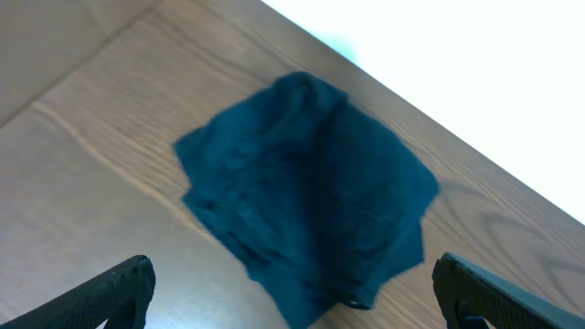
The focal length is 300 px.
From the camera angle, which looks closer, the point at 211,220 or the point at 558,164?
the point at 211,220

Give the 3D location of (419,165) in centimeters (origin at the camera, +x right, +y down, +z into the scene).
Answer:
(16.6, 0.1, 39.7)

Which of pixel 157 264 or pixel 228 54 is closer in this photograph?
pixel 157 264

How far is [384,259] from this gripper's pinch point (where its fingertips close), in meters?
0.28

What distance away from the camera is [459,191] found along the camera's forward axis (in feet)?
1.51

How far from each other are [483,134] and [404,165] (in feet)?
0.55

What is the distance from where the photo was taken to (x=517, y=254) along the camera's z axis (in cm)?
44.4

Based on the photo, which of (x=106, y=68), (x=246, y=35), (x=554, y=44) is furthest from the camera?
(x=246, y=35)

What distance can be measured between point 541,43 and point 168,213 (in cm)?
46.8

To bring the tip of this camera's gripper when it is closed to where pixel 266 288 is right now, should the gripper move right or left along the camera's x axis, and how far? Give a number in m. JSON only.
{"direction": "left", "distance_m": 0.033}

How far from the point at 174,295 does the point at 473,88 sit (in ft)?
1.53

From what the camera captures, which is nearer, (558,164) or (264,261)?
(264,261)

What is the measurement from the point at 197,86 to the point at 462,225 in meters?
0.44

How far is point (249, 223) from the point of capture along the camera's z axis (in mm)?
360

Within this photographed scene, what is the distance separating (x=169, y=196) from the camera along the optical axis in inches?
14.79

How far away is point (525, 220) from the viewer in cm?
46.5

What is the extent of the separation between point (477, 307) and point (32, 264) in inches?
16.85

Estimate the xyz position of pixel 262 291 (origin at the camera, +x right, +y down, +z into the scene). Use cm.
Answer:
(-4.0, 15.4, 36.2)

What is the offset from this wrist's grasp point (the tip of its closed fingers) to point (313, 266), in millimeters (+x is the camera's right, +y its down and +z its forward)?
(22, 86, 255)

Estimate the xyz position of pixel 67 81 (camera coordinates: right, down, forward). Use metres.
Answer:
(-0.307, -0.113, 0.396)

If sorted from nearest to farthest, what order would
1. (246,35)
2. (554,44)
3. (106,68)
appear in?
(554,44)
(106,68)
(246,35)

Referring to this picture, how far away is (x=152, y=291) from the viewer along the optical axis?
0.10m

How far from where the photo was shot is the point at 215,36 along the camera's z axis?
46.3 centimetres

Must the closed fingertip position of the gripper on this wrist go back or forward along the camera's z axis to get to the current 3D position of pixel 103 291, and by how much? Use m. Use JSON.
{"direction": "back", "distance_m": 0.025}

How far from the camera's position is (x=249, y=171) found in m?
0.38

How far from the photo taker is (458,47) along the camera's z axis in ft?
1.22

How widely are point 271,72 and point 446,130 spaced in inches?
11.89
